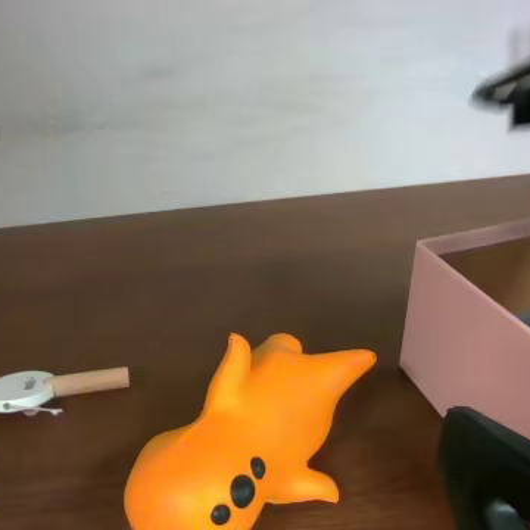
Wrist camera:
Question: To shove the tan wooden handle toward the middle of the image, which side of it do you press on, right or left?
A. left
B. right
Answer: A

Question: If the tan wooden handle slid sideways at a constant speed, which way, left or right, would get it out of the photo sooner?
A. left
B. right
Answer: A

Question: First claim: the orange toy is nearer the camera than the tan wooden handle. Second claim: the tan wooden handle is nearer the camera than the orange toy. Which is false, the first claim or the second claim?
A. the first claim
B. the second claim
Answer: B

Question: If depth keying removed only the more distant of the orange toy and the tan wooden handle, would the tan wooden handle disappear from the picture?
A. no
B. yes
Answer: B

